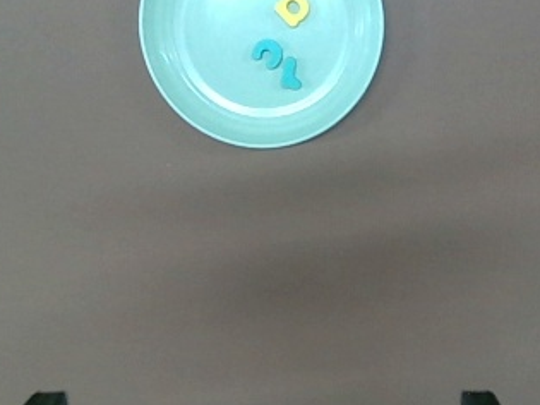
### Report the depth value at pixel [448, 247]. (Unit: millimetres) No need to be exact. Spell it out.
five hundred eighty-eight millimetres

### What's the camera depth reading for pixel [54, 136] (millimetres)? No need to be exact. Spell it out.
five hundred ninety-four millimetres

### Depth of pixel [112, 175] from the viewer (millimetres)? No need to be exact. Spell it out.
five hundred ninety-nine millimetres

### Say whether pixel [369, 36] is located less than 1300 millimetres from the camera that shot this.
yes

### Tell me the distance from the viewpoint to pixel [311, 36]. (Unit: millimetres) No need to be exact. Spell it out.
five hundred forty-four millimetres

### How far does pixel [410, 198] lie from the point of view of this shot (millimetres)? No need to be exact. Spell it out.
five hundred seventy-nine millimetres

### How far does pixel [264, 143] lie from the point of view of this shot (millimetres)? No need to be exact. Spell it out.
five hundred fifty-six millimetres

